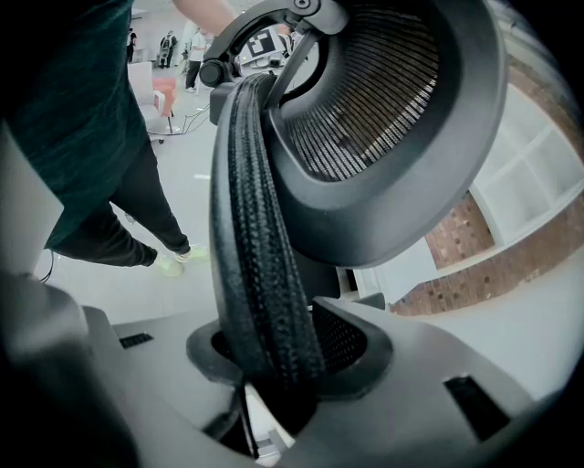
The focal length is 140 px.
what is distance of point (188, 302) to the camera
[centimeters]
76.3
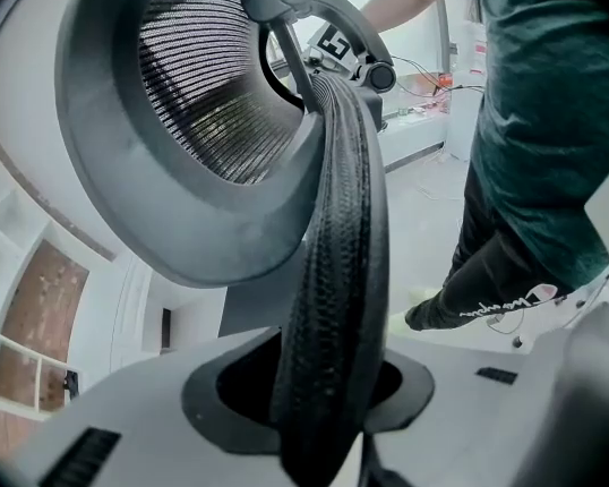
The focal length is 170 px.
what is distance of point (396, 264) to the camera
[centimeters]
106.5
